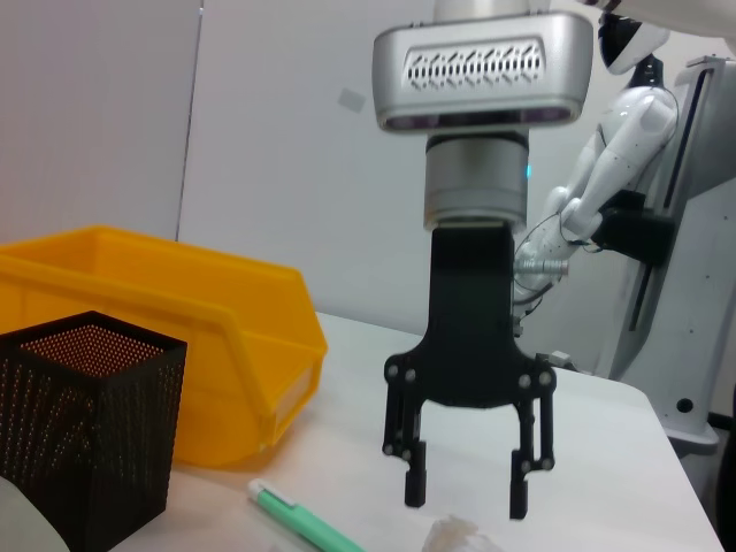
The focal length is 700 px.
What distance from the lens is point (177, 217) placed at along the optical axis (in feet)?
2.947

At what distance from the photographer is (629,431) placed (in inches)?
26.51

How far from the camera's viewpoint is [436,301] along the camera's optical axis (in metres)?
0.350

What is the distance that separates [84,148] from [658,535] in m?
0.592

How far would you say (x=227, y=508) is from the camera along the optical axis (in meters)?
0.440

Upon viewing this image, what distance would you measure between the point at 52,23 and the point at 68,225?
0.184 m

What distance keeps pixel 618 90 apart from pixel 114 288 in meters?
2.300

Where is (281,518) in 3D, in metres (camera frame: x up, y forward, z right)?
(-0.146, 0.430, -0.048)

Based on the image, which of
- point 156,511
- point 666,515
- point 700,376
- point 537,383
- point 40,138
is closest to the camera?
point 537,383

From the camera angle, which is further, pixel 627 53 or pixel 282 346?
pixel 627 53

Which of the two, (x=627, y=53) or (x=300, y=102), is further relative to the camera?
(x=627, y=53)

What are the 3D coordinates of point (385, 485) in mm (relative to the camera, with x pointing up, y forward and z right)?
(-147, 499, 18)

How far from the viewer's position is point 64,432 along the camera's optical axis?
1.156 feet

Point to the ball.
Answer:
[460,536]

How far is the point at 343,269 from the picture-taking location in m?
0.878

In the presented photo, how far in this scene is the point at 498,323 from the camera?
0.344m

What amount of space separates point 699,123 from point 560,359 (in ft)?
2.478

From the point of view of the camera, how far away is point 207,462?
474 millimetres
